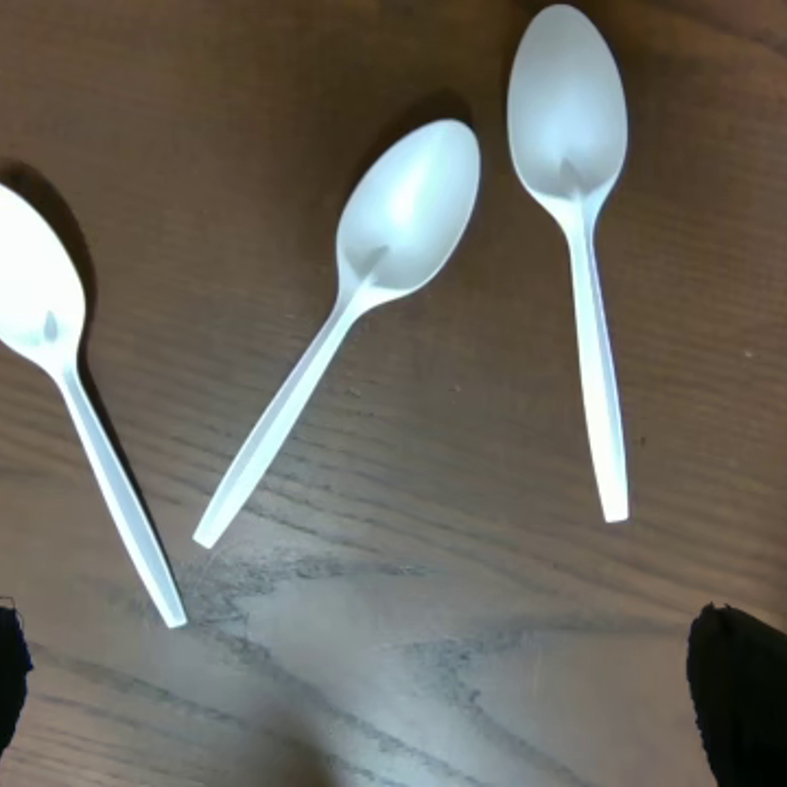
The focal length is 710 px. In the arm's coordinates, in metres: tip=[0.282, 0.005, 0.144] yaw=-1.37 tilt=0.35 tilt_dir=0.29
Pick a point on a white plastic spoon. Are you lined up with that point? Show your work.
White plastic spoon: pixel (409, 208)
Going straight down, the gripper lands at: (360, 445)
Offset right in the picture ≈ 0.015 m
Offset up in the picture ≈ 0.080 m
Picture right, in the arm's axes = (cos(yaw), sin(yaw)) = (cos(-1.37), sin(-1.37)) = (0.199, -0.980)
Picture up, in the arm's axes = (-sin(yaw), cos(yaw)) = (0.980, 0.199)
Move = offset right × picture right + offset up × picture up = 0.015 × (0.199, -0.980) + 0.080 × (0.980, 0.199) = (0.081, 0.001) m
Goal = tip + move = (0.282, 0.005) + (0.081, 0.001) = (0.363, 0.006) m
Length of the move = √(0.081² + 0.001²) = 0.081 m
Lined up (within 0.02 m)? 0.081 ≥ 0.02, so no
